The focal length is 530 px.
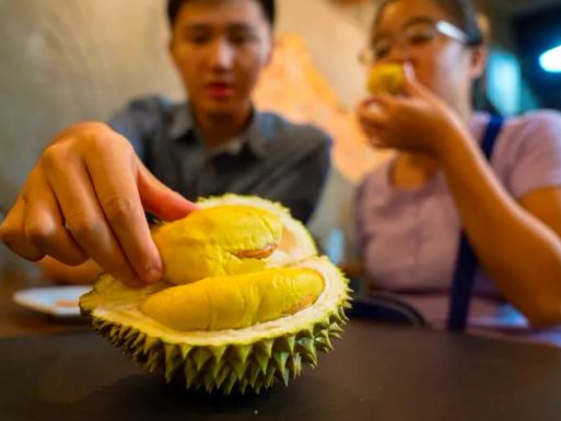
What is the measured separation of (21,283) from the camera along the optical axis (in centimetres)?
68

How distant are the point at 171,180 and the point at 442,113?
428 millimetres

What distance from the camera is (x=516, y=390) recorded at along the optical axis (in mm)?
427

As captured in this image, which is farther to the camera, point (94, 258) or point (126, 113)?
point (126, 113)

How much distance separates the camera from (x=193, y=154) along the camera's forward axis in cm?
76

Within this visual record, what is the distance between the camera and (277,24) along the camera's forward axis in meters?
1.02

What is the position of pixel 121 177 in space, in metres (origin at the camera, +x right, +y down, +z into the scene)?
(-0.11, -0.02, 0.37)

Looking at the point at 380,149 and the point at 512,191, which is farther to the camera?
the point at 380,149

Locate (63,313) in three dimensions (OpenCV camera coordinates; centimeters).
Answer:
(-25, 12, 61)

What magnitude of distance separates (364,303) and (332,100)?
0.50 meters

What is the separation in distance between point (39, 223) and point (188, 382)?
0.49ft

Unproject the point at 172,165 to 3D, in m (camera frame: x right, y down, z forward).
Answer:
(-0.15, -0.06, 0.72)

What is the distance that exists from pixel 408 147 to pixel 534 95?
0.24 meters

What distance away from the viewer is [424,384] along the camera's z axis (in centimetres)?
43

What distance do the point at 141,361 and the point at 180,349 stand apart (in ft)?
0.18

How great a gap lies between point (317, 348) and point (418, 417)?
0.08 meters

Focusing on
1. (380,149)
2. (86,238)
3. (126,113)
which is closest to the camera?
(86,238)

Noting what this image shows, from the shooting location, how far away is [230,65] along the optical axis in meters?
0.80

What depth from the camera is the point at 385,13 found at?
0.97 metres

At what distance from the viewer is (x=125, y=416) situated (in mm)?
345

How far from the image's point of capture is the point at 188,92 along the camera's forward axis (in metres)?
0.84

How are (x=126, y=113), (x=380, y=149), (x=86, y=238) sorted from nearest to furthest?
(x=86, y=238) → (x=126, y=113) → (x=380, y=149)
